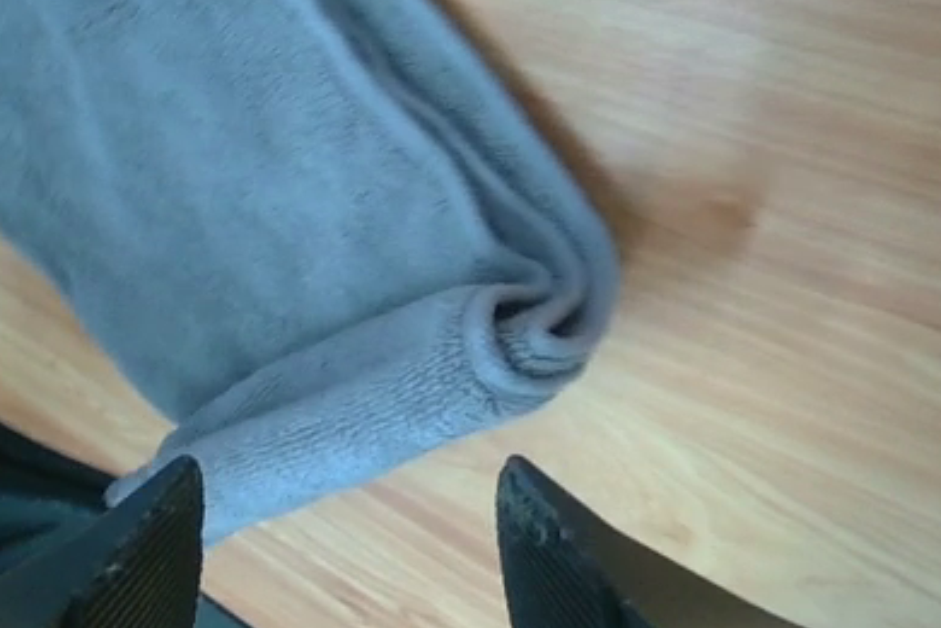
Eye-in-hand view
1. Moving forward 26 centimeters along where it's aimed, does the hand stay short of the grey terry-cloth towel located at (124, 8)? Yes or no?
no
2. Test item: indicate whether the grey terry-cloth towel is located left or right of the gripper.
left
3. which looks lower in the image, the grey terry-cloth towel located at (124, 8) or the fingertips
the fingertips
